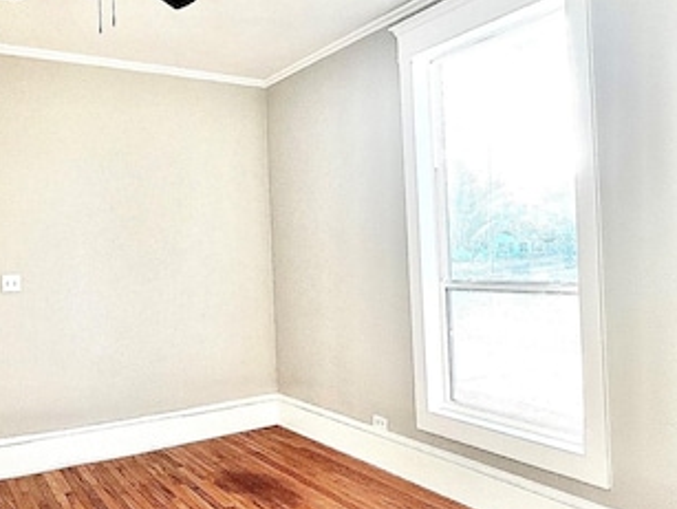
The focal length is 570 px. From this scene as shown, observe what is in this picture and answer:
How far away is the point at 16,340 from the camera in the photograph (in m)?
3.32

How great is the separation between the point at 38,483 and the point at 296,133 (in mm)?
3023

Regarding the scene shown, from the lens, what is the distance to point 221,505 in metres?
3.10

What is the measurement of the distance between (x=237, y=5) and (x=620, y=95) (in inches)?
75.9

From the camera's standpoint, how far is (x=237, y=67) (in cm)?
421

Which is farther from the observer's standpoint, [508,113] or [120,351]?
[120,351]

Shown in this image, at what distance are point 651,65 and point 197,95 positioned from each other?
2.85 m

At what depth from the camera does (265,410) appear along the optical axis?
455cm

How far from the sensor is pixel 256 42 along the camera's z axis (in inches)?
149

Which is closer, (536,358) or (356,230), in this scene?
(536,358)

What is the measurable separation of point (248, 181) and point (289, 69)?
2.98 feet

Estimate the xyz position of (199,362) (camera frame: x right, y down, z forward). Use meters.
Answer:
(-1.09, 0.83, 4.21)

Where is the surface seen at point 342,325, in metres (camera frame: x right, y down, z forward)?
(-0.03, 0.49, 4.05)

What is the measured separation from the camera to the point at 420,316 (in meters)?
3.48

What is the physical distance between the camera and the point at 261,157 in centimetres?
461

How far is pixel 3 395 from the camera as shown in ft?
10.7

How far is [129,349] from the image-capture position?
3833 mm

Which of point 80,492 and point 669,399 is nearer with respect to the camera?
point 669,399

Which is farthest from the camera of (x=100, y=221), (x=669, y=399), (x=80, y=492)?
(x=100, y=221)

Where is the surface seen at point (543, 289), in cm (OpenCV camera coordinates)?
(92, 17, 306)

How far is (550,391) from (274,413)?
2.24 meters

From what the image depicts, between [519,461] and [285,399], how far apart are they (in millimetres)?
1982

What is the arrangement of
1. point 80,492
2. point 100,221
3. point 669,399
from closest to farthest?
point 669,399, point 80,492, point 100,221
